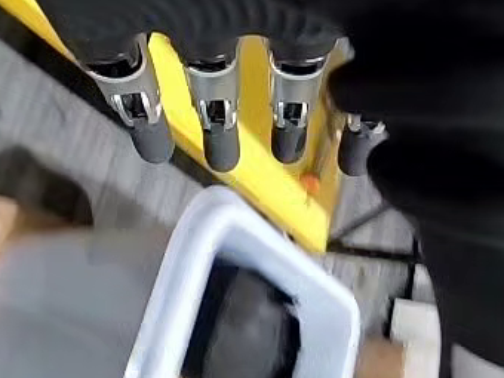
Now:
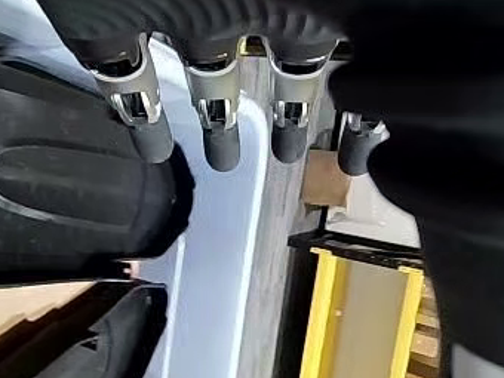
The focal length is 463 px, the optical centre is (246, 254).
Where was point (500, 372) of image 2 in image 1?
on the gripper
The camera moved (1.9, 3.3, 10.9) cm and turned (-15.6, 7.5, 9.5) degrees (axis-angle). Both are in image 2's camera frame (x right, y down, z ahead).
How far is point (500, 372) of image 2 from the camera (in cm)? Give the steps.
In image 1: it moves with the camera, so can't triangulate
Depth ≈ 6.7 cm
